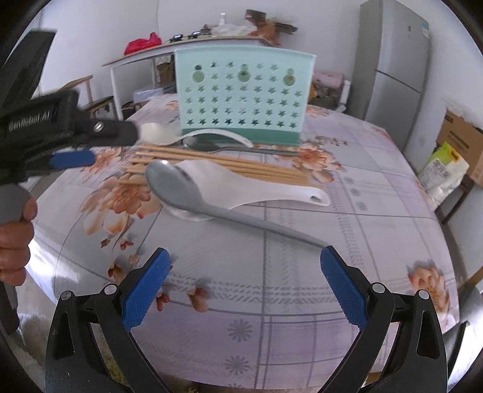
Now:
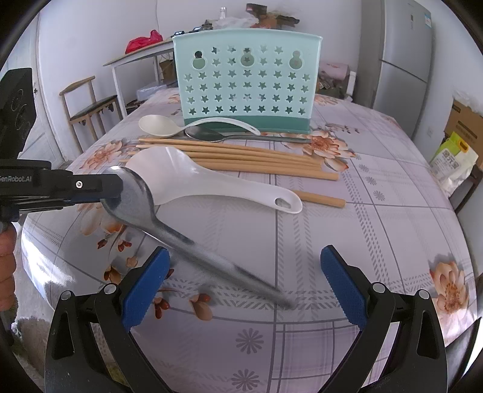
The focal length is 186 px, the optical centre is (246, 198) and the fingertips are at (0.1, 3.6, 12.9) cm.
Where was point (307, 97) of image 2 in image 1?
[298, 112]
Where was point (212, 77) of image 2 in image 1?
[210, 91]
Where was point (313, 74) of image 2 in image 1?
[305, 90]
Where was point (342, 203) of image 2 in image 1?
[325, 213]
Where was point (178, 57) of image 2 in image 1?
[179, 70]
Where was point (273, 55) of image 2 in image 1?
[268, 72]
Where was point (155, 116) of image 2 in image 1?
[154, 125]
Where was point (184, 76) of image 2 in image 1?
[184, 89]
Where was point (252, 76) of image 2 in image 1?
[247, 91]
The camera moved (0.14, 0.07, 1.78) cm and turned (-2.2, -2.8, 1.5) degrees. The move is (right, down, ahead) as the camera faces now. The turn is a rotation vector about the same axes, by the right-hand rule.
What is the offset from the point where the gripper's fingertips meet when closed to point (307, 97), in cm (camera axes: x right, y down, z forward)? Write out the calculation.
In image 1: (298, 112)
Lens distortion: too large to triangulate
Depth by eye ≈ 21.1 cm
Right of the camera ≈ 8.0 cm
Down from the camera ≈ -13.4 cm
Offset = (right, down, depth) - fingertips = (8.0, -13.4, 21.1) - (0.1, 3.6, 12.9) = (7.9, -17.0, 8.2) cm
Between the fingers? no
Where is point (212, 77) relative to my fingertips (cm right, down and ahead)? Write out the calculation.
In image 1: (210, 91)
Lens distortion: too large to triangulate
Depth by eye ≈ 19.3 cm
Right of the camera ≈ -4.3 cm
Down from the camera ≈ -15.1 cm
Offset = (right, down, depth) - fingertips = (-4.3, -15.1, 19.3) - (0.1, 3.6, 12.9) = (-4.4, -18.7, 6.4) cm
Between the fingers? no
